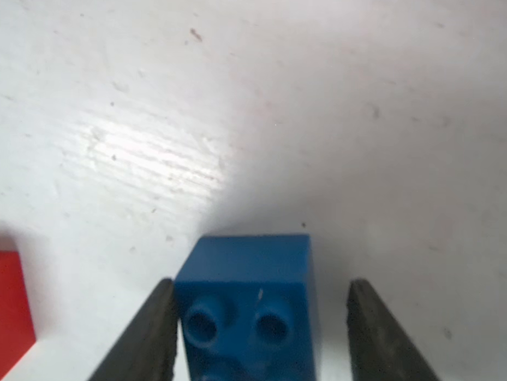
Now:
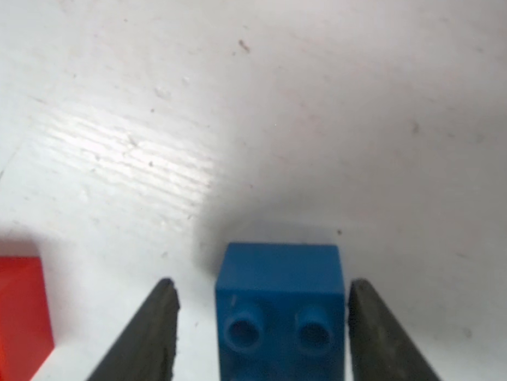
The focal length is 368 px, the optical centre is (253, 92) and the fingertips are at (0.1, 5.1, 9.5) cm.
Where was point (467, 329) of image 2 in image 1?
[447, 329]
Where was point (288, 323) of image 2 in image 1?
[247, 315]
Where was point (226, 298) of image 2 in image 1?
[185, 291]
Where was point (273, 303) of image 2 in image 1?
[231, 295]
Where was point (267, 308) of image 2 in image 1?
[226, 301]
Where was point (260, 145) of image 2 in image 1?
[218, 135]
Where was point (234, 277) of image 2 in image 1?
[193, 269]
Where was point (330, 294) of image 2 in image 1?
[289, 284]
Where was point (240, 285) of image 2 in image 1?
[199, 277]
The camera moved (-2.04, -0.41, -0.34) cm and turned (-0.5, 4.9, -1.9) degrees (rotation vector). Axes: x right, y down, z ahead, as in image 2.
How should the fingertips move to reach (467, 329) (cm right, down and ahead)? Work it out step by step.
Same point in image 1: (447, 329)
Lens distortion: small
Corrected for the turn = (447, 329) rotated by (0.5, -4.9, 1.9) degrees = (400, 321)
Shift in x = 400 - 467 = -67 px
Pixels from centre = 400 - 253 = 147 px
Depth = (focal length · move right - pixels from centre · move ahead) / shift = (368 · (-2.04) - 147 · (-0.34)) / (-67) = (-750.72 - (-49.98)) / (-67) = -700.74 / (-67) = 10.5 cm
Right of the camera ≈ 6.1 cm
Down from the camera ≈ 6.3 cm
Offset = (right, down, depth) - fingertips = (6.1, 6.3, 10.5) - (0.1, 5.1, 9.5) = (6.0, 1.2, 1.0) cm
Is that point where the fingertips would close? no
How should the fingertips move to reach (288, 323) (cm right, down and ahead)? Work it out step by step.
Same point in image 1: (247, 315)
Lens distortion: small
Corrected for the turn = (247, 315) rotated by (0.5, -4.9, 1.9) degrees = (208, 311)
Shift in x = 208 - 288 = -80 px
Pixels from centre = 208 - 253 = -45 px
Depth = (focal length · move right - pixels from centre · move ahead) / shift = (368 · (-2.04) - (-45) · (-0.34)) / (-80) = (-750.72 - 15.3) / (-80) = -766.02 / (-80) = 9.6 cm
Right of the camera ≈ 0.9 cm
Down from the camera ≈ 5.6 cm
Offset = (right, down, depth) - fingertips = (0.9, 5.6, 9.6) - (0.1, 5.1, 9.5) = (0.8, 0.5, 0.1) cm
Is that point where the fingertips would close? yes
